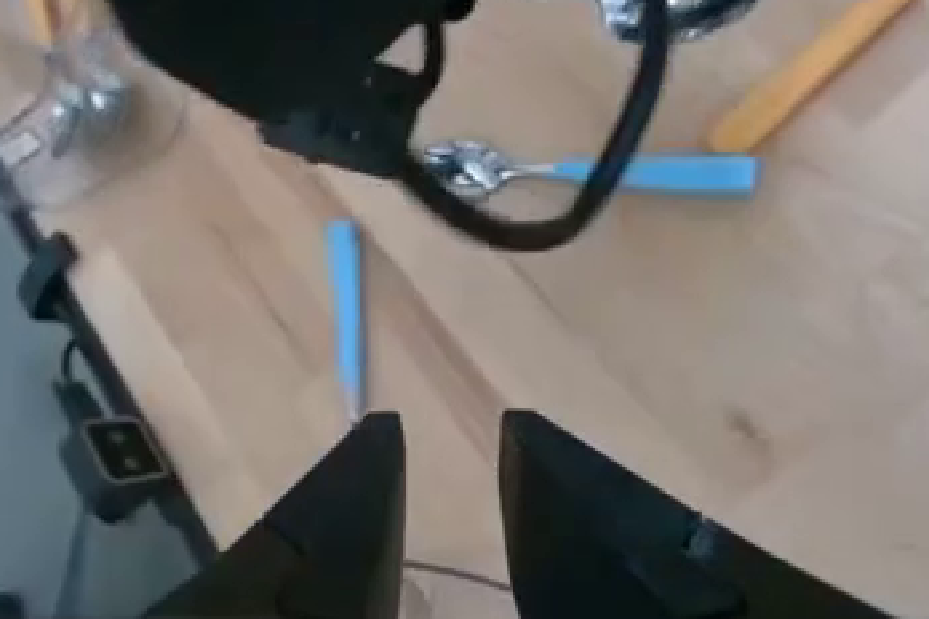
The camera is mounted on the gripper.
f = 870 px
(1) tool tip to the light-blue plastic handle located at (695, 174), distance please
Answer in metres. Tell me briefly.
Solution: 0.293 meters away.
